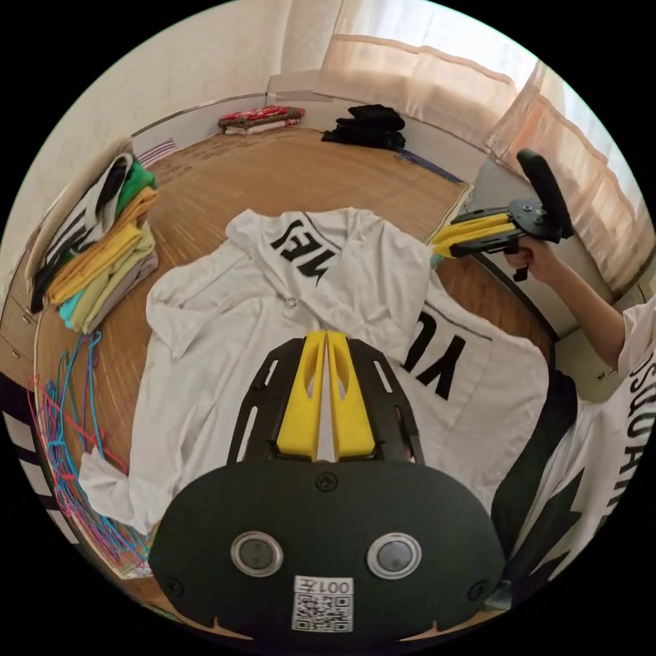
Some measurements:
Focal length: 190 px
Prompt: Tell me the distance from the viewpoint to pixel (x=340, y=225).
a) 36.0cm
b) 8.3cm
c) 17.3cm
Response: a

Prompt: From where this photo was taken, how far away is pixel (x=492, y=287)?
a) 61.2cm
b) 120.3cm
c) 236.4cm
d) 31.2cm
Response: b

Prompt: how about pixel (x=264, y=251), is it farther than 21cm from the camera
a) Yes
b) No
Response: a

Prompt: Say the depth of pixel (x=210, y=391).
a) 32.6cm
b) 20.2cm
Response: b

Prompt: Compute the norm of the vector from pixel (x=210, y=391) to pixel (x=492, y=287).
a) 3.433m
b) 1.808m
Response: b

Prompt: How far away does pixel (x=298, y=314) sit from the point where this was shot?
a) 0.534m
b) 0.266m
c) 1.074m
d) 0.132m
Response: b

